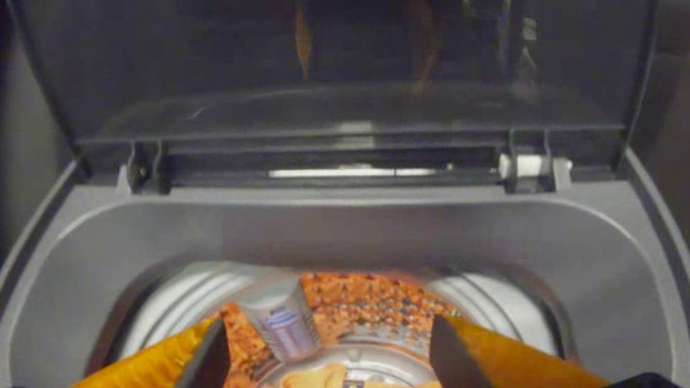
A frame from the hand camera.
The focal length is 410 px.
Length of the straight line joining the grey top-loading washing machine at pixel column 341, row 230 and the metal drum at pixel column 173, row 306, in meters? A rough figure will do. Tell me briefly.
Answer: 0.14 m or so.
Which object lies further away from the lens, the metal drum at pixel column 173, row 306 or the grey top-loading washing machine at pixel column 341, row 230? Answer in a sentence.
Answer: The metal drum is the more distant one.
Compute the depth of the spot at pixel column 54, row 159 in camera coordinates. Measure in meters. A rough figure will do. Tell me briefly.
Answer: Estimated at 0.31 m.
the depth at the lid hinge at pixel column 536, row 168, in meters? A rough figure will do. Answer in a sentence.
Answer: The depth is 0.20 m.
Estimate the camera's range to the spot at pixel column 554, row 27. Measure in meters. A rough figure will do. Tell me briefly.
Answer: Estimated at 0.16 m.
